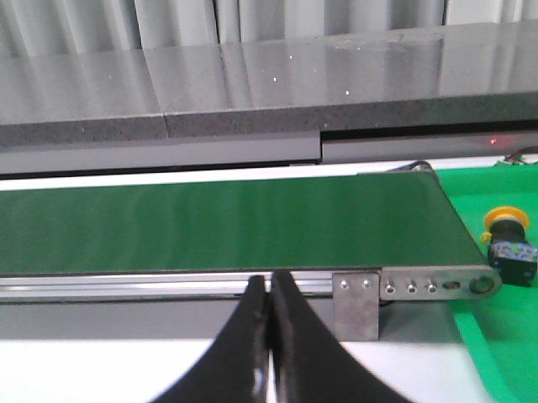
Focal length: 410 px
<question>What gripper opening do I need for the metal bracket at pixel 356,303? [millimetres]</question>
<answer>31 mm</answer>
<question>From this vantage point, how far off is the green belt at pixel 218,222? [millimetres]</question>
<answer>358 mm</answer>
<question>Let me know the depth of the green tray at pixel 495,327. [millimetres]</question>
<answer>303 mm</answer>
